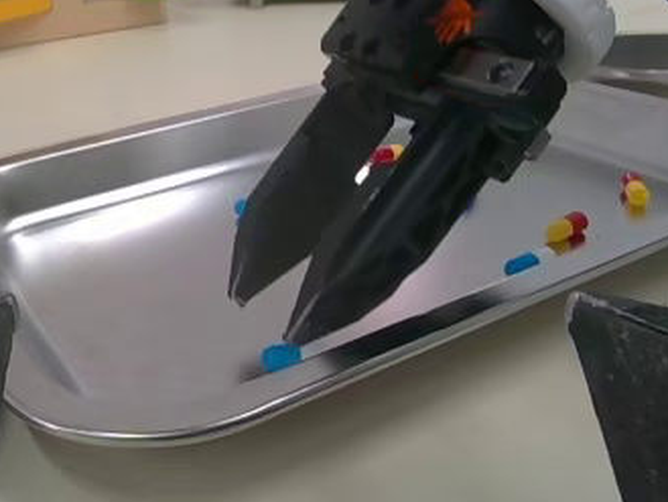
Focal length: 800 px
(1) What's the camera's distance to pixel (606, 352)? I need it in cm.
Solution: Somewhere near 10.0 cm.
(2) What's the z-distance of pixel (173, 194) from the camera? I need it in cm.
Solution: 35.9 cm or so.
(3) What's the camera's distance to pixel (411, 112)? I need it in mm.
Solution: Roughly 209 mm.
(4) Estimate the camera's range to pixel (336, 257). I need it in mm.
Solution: Looks like 200 mm.
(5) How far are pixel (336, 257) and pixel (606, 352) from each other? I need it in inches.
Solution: Around 4.1 in, point to point.
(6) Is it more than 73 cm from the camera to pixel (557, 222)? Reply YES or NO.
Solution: NO.
